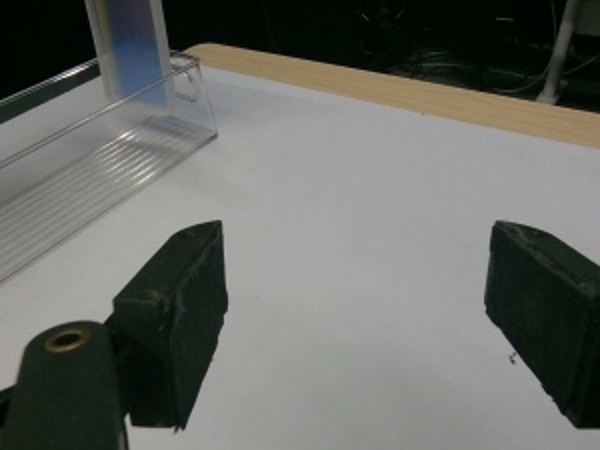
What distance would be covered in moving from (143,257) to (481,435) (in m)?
0.229

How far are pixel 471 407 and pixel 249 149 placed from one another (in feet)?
0.883

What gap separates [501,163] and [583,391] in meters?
0.282

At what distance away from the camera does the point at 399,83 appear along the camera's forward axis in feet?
1.559

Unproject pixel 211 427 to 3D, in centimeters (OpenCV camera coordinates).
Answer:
(-4.2, 9.6, 20.8)

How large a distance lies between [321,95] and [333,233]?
0.655 ft

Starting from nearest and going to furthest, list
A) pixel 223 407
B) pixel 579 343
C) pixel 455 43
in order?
pixel 579 343, pixel 223 407, pixel 455 43

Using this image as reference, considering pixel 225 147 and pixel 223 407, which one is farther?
pixel 225 147

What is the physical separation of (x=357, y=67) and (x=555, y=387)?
66.98 inches

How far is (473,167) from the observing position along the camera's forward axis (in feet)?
1.056

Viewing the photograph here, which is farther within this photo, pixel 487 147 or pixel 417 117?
pixel 417 117

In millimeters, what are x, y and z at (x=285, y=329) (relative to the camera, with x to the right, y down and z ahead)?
(-8, 58, 242)

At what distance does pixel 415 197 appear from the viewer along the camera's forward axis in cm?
30.7

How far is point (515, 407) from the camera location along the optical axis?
0.637ft

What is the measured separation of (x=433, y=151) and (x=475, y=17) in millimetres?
1543

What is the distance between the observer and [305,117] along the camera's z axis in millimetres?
411

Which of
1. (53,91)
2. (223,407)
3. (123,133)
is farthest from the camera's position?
(123,133)

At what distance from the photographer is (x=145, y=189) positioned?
358 millimetres

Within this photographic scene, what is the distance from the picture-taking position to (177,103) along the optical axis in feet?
1.295

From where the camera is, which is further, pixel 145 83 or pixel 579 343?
pixel 145 83

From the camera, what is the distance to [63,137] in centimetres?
31.6

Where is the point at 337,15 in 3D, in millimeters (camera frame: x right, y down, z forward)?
(132, -741, 1520)

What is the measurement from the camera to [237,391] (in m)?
0.219
